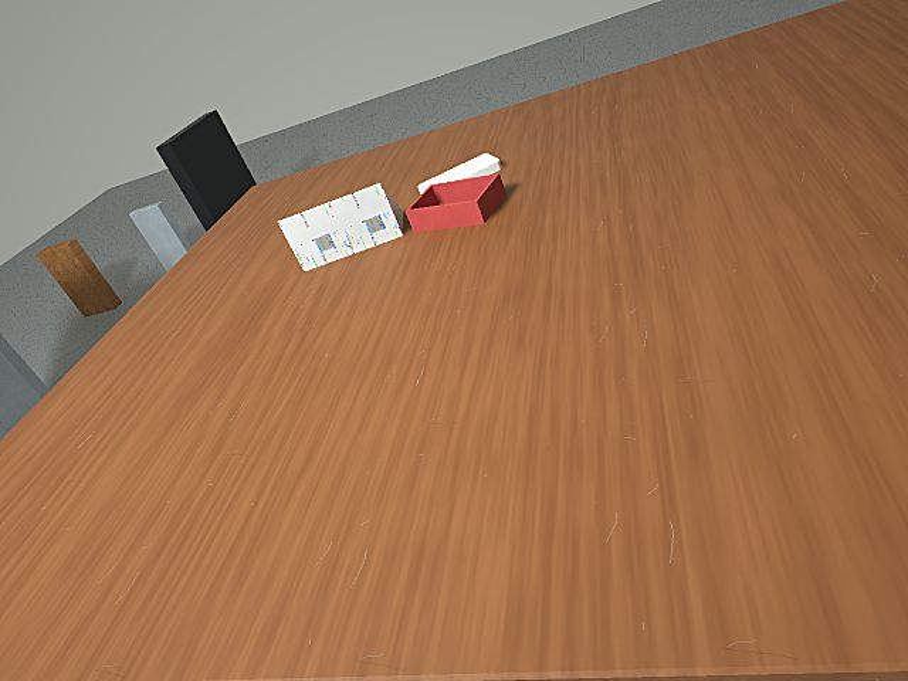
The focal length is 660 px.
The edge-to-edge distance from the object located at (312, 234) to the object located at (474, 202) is 0.012 metres.
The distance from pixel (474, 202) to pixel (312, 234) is 0.176 metres.
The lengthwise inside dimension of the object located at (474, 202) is 0.079 metres.
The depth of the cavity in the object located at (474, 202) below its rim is 0.022 metres.
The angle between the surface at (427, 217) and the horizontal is 90°.
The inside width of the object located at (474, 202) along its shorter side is 0.054 metres.
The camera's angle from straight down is 59°.
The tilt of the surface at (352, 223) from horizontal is 90°.
